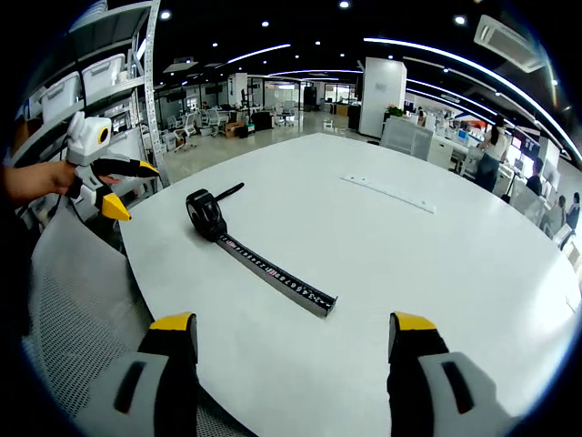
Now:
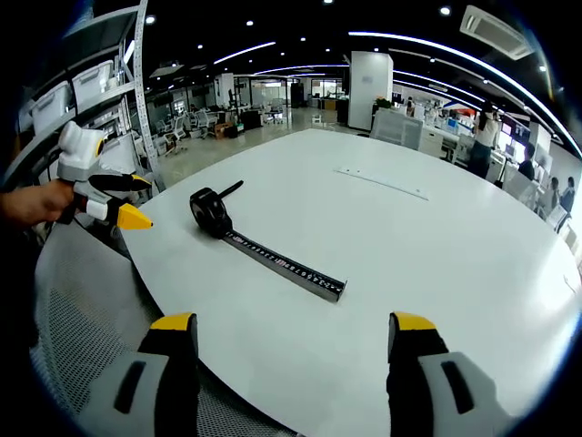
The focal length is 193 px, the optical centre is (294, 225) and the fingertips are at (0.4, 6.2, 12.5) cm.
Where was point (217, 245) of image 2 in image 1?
[210, 248]
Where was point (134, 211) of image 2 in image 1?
[116, 203]
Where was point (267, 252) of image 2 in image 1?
[259, 260]
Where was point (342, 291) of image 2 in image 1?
[331, 307]
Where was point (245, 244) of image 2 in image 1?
[237, 249]
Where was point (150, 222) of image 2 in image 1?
[128, 216]
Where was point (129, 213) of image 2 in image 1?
[112, 204]
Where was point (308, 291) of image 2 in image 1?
[297, 304]
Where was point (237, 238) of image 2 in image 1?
[230, 243]
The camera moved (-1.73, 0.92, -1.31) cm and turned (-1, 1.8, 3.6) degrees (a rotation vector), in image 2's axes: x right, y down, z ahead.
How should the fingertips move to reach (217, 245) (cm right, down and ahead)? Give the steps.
Same point in image 1: (210, 248)
Lens distortion: too large to triangulate
Depth by eye ≈ 33.9 cm
Right of the camera ≈ -14.2 cm
Down from the camera ≈ 3.8 cm
Offset = (right, down, depth) - fingertips = (-14.2, 3.8, 33.9) - (0.4, 6.2, 12.5) = (-14.6, -2.4, 21.4) cm
If I closed now, would that point be between the fingertips? no
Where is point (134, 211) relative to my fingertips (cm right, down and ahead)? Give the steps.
Same point in image 1: (116, 203)
Lens distortion: too large to triangulate
Depth by eye ≈ 17.9 cm
Right of the camera ≈ -20.0 cm
Down from the camera ≈ -1.7 cm
Offset = (right, down, depth) - fingertips = (-20.0, -1.7, 17.9) - (0.4, 6.2, 12.5) = (-20.4, -7.9, 5.4) cm
If I closed now, would that point be between the fingertips? no
